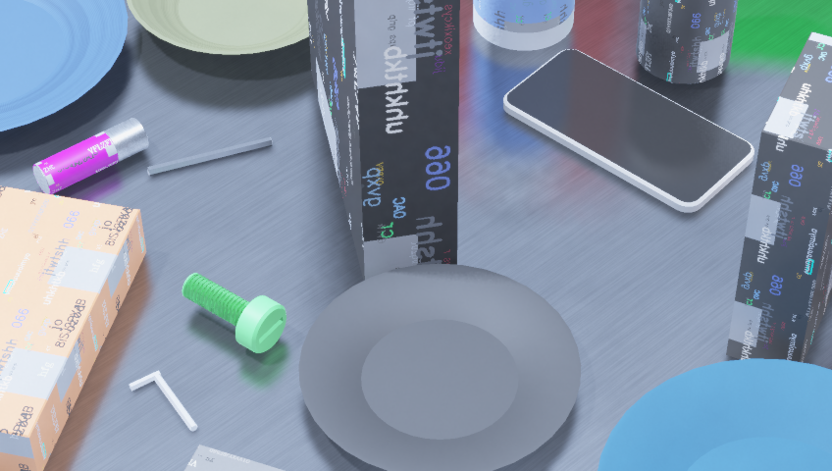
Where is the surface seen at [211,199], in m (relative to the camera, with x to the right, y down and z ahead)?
(-0.124, -0.022, 1.192)

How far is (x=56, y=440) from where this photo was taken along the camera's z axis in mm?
1060

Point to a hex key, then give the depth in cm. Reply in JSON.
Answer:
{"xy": [169, 395], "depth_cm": 107.8}

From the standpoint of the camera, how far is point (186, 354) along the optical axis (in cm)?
110.5

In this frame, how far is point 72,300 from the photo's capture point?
42.70 inches

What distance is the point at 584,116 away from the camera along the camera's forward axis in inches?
48.43

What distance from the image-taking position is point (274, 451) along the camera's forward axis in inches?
41.56

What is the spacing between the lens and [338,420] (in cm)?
105.5

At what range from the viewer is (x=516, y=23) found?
1.27 m

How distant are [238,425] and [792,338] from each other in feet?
1.00

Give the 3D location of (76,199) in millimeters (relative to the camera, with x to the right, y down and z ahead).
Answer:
(-198, -21, 1141)

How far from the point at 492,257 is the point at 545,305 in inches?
2.39

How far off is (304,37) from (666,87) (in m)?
0.23

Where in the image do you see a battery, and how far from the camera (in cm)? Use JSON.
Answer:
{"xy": [90, 156], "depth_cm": 119.4}

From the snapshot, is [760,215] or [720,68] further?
[720,68]

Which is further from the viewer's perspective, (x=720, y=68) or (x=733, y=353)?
(x=720, y=68)

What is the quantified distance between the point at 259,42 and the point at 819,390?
1.466 ft

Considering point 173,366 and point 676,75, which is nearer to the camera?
point 173,366

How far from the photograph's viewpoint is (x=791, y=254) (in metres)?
1.03
